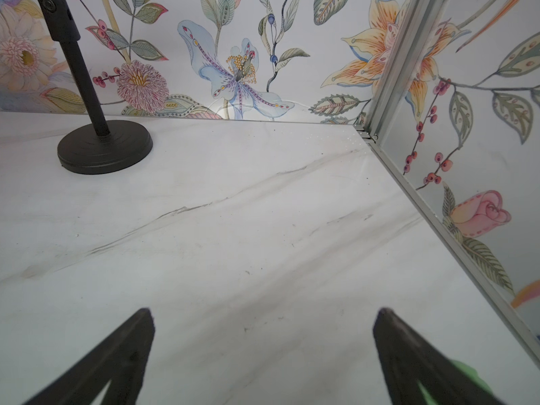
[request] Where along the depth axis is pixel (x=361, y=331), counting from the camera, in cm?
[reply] Estimated at 18.8 centimetres.
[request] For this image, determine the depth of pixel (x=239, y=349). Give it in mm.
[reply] Approximately 169 millimetres.
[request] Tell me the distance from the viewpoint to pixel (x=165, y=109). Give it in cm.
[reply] 43.9 centimetres.
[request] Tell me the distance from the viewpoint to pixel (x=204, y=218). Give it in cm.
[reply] About 24.8 centimetres from the camera.
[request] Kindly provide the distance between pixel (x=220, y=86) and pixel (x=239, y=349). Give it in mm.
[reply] My estimate is 415 millimetres.
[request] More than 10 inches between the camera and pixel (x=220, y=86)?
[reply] Yes.
